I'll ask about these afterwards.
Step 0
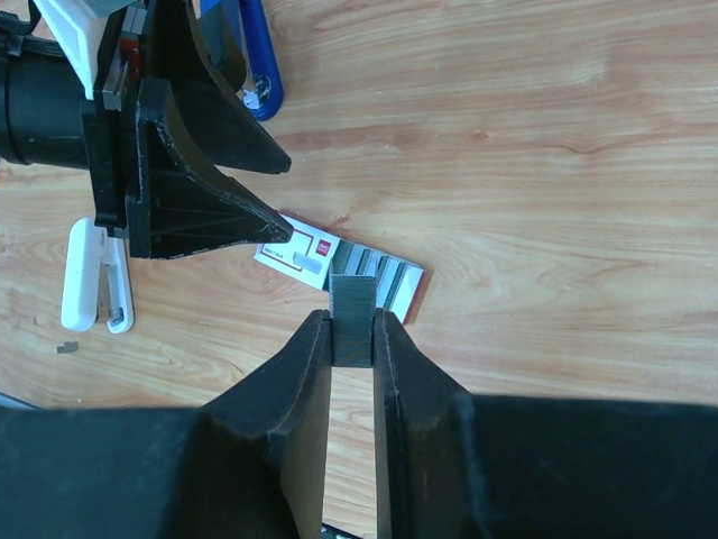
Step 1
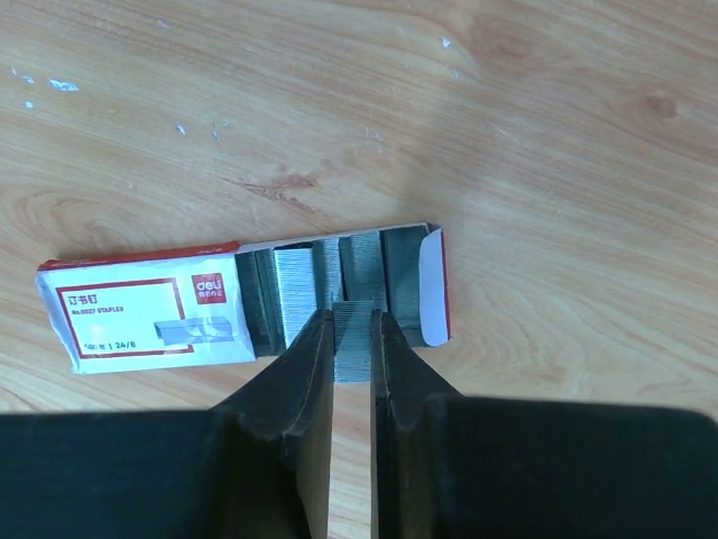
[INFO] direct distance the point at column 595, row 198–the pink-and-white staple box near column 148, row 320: 15 cm
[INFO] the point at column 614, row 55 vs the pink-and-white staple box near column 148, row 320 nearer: The point at column 614, row 55
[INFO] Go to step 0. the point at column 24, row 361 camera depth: 52 cm
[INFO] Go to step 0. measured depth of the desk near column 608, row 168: 26 cm
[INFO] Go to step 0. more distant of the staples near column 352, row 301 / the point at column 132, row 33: The point at column 132, row 33
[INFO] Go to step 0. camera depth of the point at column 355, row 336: 14 cm
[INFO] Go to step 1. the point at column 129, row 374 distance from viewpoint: 18 cm
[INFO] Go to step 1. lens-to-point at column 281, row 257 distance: 15 cm
